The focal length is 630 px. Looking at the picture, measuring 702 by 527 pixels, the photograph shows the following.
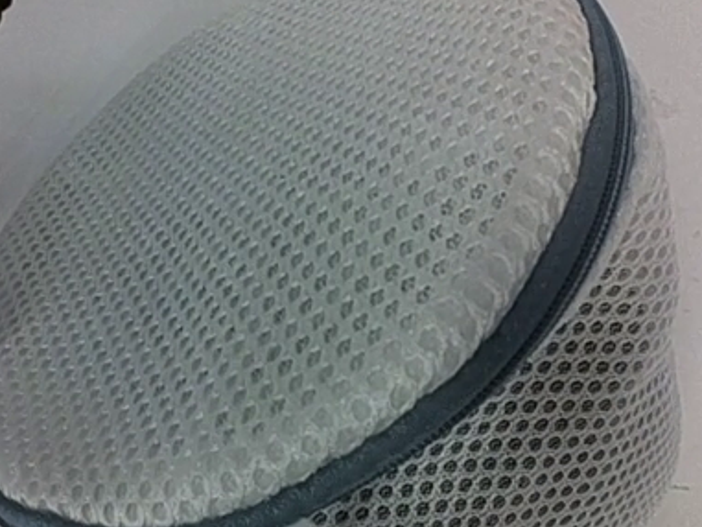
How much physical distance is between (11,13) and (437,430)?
657 millimetres

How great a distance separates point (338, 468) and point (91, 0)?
21.44 inches

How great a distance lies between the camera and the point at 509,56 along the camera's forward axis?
9.6 cm

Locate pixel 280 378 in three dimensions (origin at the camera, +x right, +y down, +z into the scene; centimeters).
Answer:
(-0.9, 1.5, 8.3)

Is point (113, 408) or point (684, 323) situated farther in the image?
point (684, 323)

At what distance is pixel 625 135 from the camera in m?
0.083

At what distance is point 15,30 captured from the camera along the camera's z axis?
20.43 inches

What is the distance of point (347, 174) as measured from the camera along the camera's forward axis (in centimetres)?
9.8

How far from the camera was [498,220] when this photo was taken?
82 millimetres

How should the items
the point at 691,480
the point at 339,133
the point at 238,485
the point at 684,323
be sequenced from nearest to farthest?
the point at 238,485, the point at 339,133, the point at 691,480, the point at 684,323

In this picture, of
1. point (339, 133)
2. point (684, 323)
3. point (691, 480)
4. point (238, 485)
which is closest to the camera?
point (238, 485)

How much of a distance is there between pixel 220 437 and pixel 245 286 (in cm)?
2.4

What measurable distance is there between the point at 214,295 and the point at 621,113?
67 millimetres

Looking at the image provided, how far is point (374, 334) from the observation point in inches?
3.22

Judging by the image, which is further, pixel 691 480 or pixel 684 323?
pixel 684 323

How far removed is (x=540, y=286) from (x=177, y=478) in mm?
55

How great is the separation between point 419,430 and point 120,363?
0.049 meters

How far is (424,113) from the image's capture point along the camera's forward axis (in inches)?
3.82

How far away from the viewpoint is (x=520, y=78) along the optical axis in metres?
0.092

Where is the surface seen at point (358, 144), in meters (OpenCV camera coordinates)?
(0.001, -0.019, 0.100)

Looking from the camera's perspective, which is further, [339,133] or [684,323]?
[684,323]

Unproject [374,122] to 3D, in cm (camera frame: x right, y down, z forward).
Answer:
(0.4, -2.3, 10.1)

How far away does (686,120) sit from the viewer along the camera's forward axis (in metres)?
0.270
